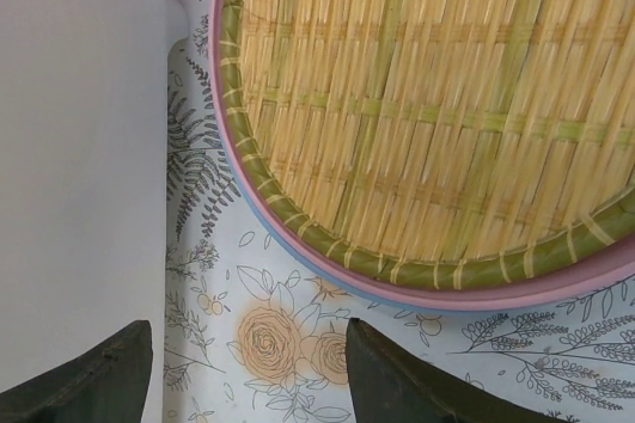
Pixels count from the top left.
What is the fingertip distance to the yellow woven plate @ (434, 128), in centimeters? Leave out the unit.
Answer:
9.9
